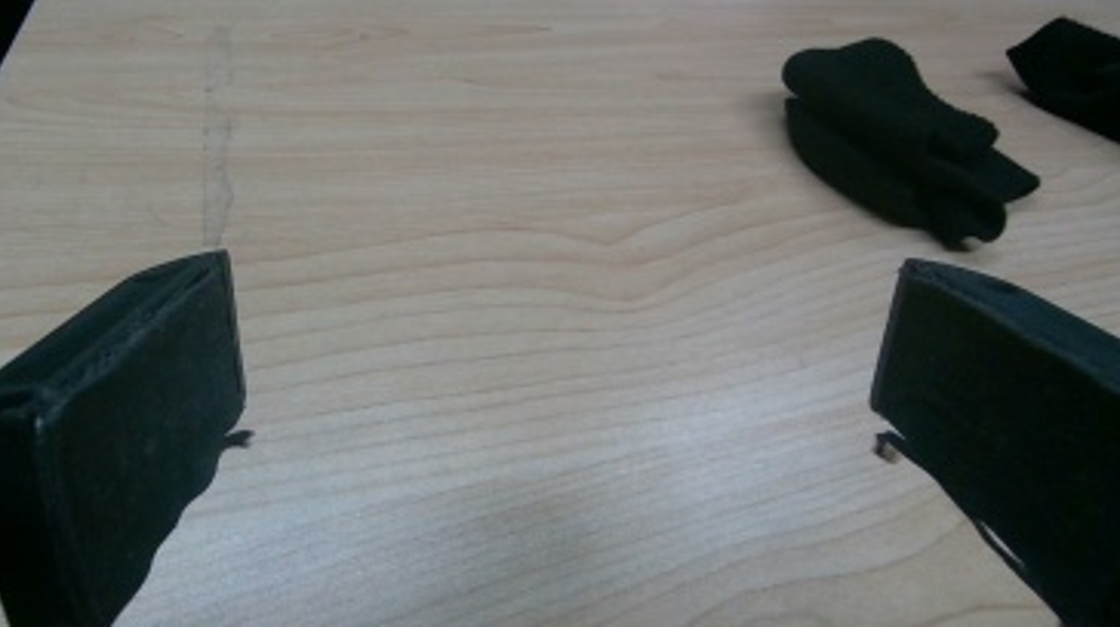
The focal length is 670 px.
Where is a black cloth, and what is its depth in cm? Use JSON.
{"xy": [887, 142], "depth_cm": 23.4}
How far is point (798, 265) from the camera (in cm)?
21.7
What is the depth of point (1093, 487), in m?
0.06
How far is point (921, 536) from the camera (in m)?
0.15
